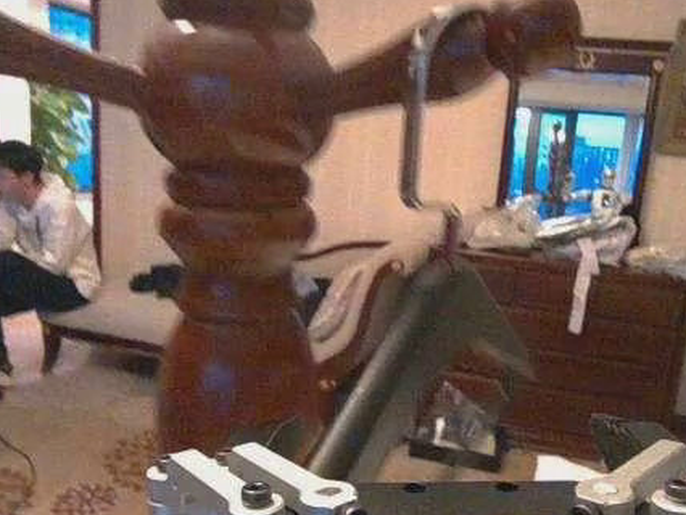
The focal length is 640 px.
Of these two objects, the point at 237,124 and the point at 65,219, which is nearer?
the point at 237,124

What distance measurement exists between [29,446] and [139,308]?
861 mm

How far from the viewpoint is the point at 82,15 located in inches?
156.87

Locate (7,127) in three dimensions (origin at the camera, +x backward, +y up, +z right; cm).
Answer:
(-448.7, 85.5, -220.8)

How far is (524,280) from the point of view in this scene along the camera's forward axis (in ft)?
9.099

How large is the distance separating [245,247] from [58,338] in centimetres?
351.4

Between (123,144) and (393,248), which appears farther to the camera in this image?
(123,144)

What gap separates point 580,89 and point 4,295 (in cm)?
291.8

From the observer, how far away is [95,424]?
9.573ft

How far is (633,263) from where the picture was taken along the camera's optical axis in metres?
2.692

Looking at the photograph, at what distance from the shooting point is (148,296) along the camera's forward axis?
355.4 cm

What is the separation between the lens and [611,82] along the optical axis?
2962mm

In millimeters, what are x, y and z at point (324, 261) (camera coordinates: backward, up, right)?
(-3529, -24, -93)

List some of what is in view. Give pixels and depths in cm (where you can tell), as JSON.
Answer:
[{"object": "clothes hanger", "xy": [427, 324]}, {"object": "dark wooden coat stand", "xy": [235, 177], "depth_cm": 28.0}]

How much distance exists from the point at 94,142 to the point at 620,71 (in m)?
3.054

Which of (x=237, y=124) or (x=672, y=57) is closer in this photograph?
(x=237, y=124)

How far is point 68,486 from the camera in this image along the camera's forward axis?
7.921 feet

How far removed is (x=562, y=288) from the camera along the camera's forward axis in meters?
2.720
